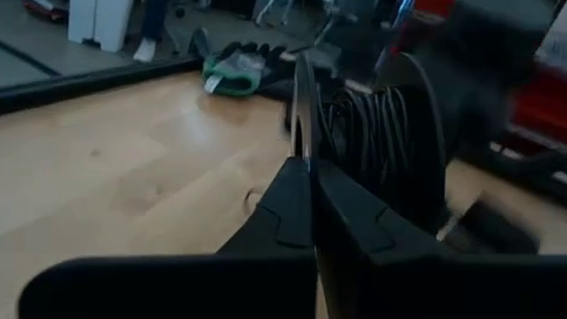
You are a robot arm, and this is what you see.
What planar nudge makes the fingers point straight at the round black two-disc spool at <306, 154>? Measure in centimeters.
0.2 centimetres to the left, 0.6 centimetres up
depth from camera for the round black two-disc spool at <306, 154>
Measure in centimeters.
approx. 11.1 centimetres
